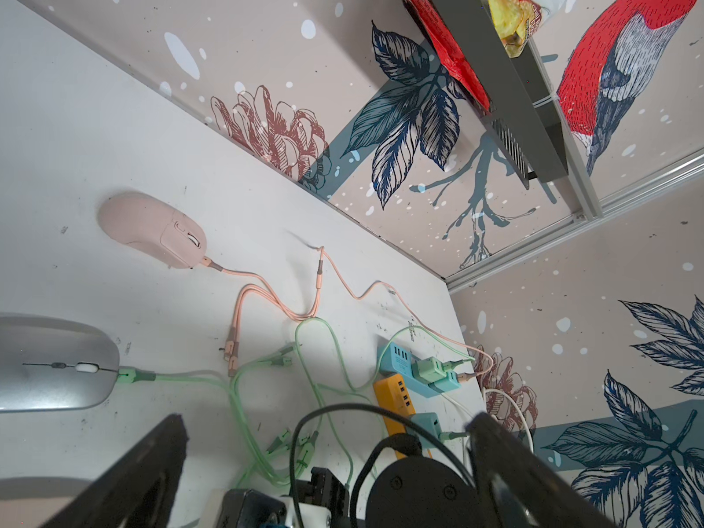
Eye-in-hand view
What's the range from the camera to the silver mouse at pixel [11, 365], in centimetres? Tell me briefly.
The range from the camera to the silver mouse at pixel [11, 365] is 19.3 centimetres.
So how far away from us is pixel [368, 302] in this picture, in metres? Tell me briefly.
The distance from the camera to pixel [368, 302] is 0.609 metres.
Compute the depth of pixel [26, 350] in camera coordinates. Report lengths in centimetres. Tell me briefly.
Pixel [26, 350] sits 20.1 centimetres from the camera.
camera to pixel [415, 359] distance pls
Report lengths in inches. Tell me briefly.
Pixel [415, 359] appears at a camera distance of 23.2 inches.
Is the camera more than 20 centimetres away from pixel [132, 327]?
yes
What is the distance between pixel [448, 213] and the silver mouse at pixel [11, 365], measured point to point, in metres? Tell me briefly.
The distance separating pixel [448, 213] and the silver mouse at pixel [11, 365] is roughly 0.817 metres.
